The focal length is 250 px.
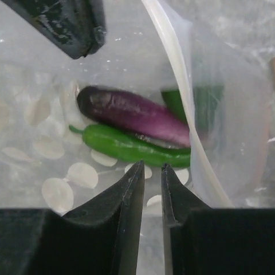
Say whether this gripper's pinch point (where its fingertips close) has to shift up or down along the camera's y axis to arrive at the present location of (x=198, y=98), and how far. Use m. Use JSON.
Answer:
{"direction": "up", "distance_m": 0.065}

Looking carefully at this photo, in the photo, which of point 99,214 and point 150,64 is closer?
point 99,214

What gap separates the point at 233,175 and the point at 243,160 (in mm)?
21

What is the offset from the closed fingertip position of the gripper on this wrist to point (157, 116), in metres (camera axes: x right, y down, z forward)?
(0.013, -0.041, 0.112)

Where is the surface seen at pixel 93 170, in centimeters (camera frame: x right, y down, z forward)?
(-5.1, 3.9, 29.8)

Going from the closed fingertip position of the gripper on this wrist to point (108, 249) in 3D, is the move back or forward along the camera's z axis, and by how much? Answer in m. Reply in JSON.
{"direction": "back", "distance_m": 0.093}

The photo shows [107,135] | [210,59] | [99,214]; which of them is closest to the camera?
[99,214]

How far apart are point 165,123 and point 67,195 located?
14.2cm

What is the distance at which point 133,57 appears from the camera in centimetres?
30.2

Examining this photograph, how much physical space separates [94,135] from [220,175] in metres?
0.152

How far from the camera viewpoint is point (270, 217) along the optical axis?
3.1 cm

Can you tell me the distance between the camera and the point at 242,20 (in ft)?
0.958

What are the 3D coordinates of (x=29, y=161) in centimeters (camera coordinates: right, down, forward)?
(-12.8, 2.8, 30.7)

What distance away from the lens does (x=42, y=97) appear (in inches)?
12.21

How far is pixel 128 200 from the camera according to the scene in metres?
0.088

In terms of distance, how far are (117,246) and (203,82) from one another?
0.260m

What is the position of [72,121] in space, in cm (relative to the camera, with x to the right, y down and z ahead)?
(-7.6, -1.9, 30.3)

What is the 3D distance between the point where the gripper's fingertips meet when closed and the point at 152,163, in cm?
12.0

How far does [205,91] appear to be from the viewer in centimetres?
29.2

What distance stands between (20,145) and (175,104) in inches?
7.47

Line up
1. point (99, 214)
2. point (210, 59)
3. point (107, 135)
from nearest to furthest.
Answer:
point (99, 214) < point (107, 135) < point (210, 59)

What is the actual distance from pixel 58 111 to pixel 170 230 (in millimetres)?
286

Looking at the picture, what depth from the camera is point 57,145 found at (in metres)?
0.304

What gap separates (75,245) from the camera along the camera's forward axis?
45mm

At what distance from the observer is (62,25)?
8.6 centimetres

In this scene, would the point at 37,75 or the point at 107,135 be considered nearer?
the point at 107,135

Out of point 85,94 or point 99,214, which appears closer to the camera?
point 99,214
